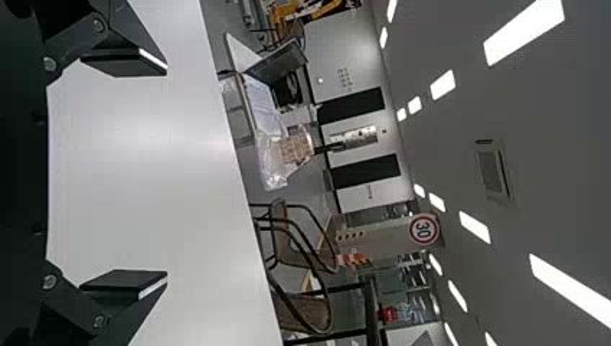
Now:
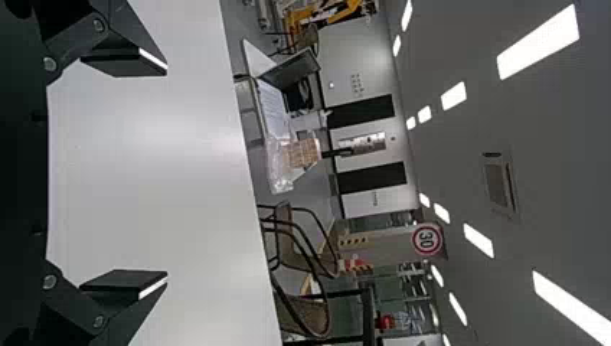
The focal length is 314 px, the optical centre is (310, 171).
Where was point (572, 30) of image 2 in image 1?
[557, 12]
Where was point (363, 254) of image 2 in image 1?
[362, 248]
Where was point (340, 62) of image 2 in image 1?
[328, 57]
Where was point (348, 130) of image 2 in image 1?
[338, 125]
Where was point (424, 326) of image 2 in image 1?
[425, 315]
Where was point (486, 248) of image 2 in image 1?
[483, 235]
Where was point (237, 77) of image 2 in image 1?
[222, 73]
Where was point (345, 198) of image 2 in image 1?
[340, 192]
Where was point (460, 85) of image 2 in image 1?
[448, 74]
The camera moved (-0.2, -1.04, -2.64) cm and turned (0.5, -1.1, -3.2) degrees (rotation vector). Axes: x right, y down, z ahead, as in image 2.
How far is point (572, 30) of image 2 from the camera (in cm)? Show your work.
In image 1: (557, 12)
Lens distortion: small
With the camera's turn undone = (557, 12) rotated by (-0.5, 1.1, 3.2) degrees = (574, 27)
Shift in y = 27 - 30 = -3 px, too small to triangulate
Depth ≈ 224.6 cm
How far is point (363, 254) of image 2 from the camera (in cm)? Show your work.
In image 1: (362, 248)
Lens distortion: small
With the camera's turn undone = (362, 248) rotated by (-0.5, 1.1, 3.2) degrees = (364, 254)
Shift in x = 364 - 363 = 1 px, too small to triangulate
Depth ≈ 787.3 cm
